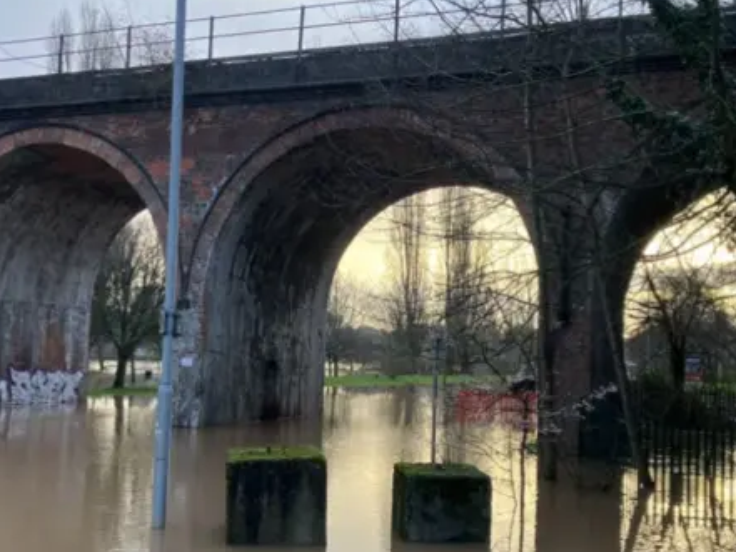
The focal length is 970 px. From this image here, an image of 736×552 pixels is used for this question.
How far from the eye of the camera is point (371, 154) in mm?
19873

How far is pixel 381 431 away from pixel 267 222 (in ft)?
17.7

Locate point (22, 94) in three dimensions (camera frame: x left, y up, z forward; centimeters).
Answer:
(751, 395, 2111)

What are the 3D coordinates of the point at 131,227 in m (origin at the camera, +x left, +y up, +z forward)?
(10.75, 2.20, 44.05)

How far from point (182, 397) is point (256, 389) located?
12.1 feet

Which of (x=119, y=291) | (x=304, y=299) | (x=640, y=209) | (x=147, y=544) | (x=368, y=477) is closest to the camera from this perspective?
(x=147, y=544)

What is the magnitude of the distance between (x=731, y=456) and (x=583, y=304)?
314cm

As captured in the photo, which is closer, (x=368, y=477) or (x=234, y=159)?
(x=368, y=477)

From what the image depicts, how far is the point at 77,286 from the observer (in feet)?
92.8

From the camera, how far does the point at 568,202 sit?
1397 centimetres

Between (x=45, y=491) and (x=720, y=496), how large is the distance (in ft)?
27.7

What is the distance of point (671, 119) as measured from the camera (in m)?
8.50

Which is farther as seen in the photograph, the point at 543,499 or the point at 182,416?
the point at 182,416

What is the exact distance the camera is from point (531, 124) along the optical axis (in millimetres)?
12516

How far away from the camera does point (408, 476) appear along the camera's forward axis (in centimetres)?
884

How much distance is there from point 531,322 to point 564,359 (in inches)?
51.8

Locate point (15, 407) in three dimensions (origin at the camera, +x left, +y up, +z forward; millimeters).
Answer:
(8982, -3363, 24726)

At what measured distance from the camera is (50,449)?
51.9 ft

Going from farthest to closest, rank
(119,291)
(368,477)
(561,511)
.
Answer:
(119,291) → (368,477) → (561,511)

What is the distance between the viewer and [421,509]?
882 centimetres

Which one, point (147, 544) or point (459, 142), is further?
point (459, 142)

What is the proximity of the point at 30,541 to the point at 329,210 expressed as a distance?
16021 mm

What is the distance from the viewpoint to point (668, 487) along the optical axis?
13.1 metres
